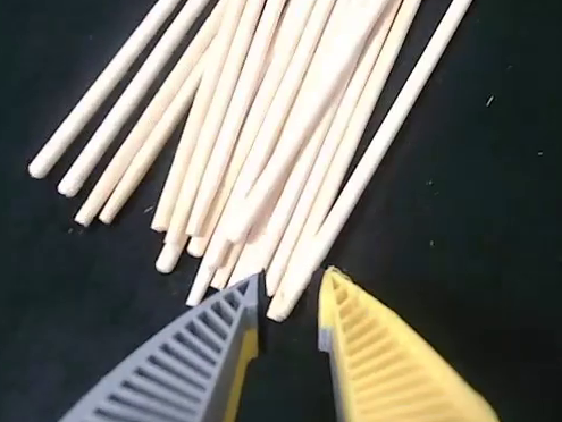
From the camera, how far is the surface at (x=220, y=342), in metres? About 0.104 metres
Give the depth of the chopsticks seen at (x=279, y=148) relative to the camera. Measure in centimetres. About 15.8 centimetres
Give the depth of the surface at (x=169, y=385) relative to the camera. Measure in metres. About 0.092 metres
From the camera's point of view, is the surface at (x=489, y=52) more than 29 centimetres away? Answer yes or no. No
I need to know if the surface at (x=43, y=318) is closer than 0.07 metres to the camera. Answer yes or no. No
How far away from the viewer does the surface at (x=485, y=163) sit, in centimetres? About 15.9 centimetres
